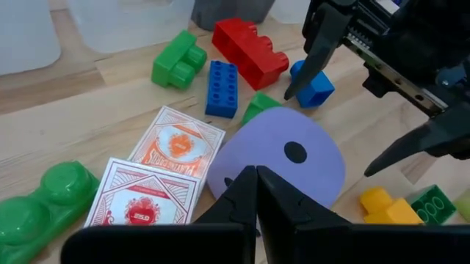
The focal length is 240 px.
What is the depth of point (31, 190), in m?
0.179
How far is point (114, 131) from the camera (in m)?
0.221
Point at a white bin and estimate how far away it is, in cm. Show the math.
Position in the image: (121, 25)
Edges: (78, 26), (187, 26)
Apparent size = 187 − 78 = 109 px
True size ≈ 11.6 cm
Depth = focal length × true size ÷ apparent size = 240 × 11.6 ÷ 109 = 25.5 cm
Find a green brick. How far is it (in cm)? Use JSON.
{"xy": [180, 61], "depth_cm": 25.2}
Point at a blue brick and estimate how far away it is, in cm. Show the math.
Position in the image: (222, 89)
Edges: (208, 88), (237, 90)
Apparent size = √((237 − 208)² + (90 − 88)²) = 29 px
True size ≈ 3.1 cm
Depth = focal length × true size ÷ apparent size = 240 × 3.1 ÷ 29 = 25.7 cm
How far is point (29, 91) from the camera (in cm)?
21.9
